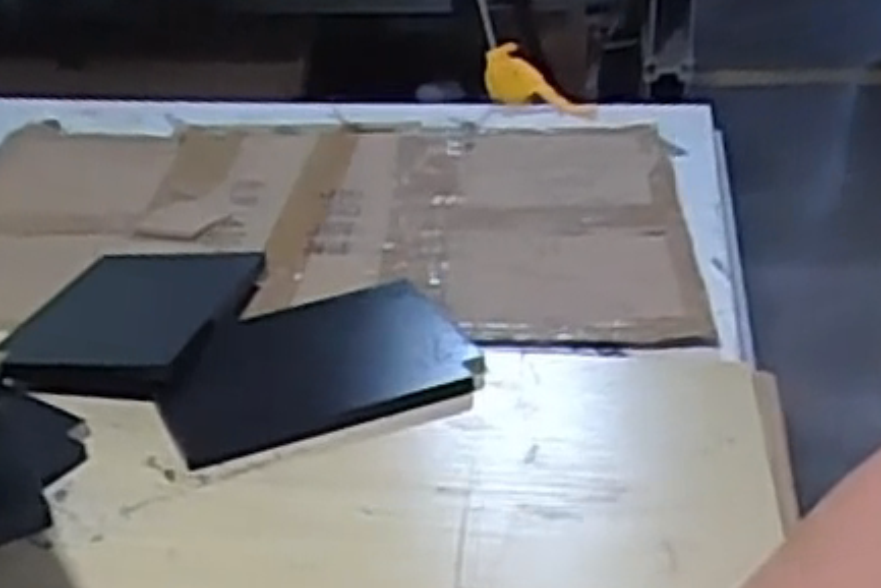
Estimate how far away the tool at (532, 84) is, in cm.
127.1
